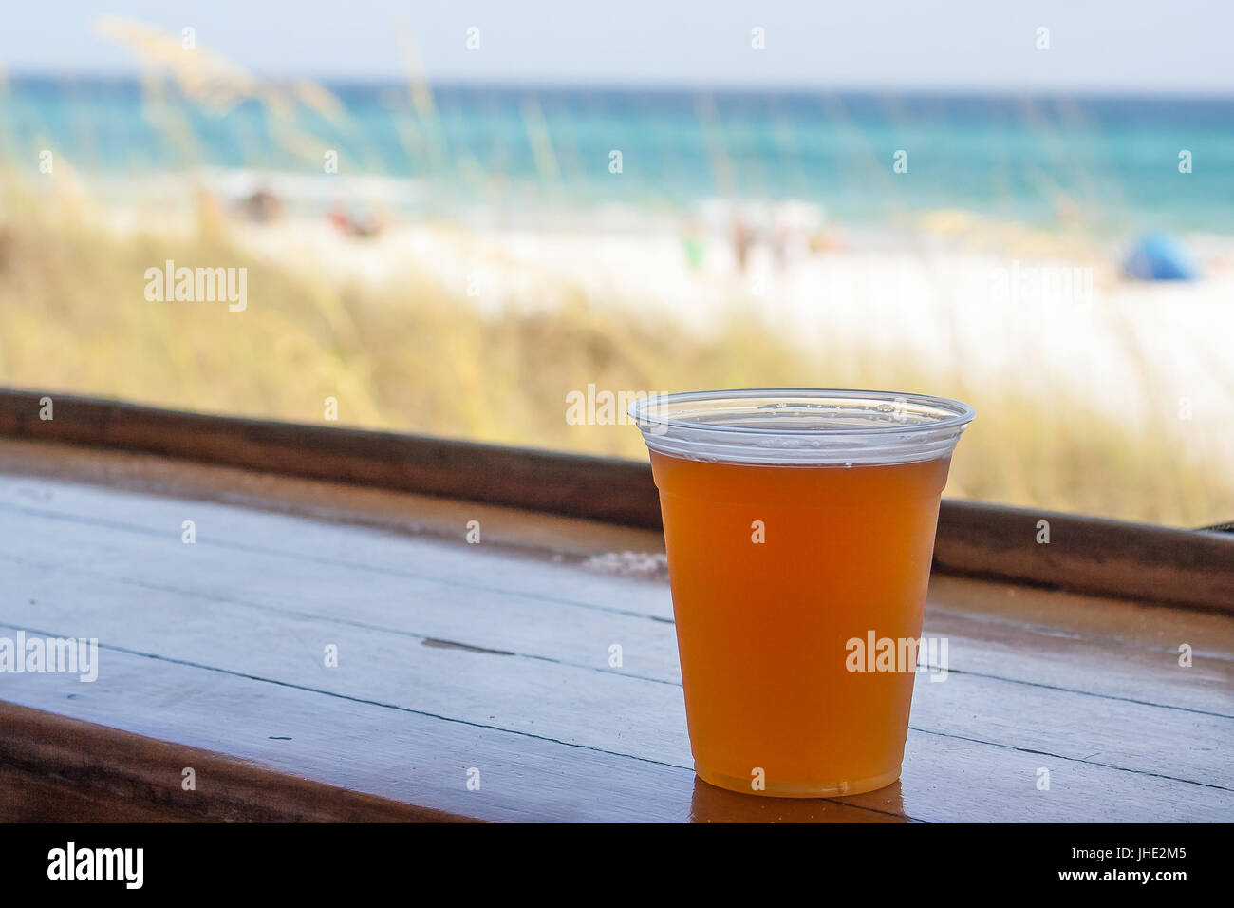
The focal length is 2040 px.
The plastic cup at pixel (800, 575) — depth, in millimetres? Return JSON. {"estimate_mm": 587}
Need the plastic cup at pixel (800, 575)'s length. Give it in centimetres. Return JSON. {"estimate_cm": 11.9}
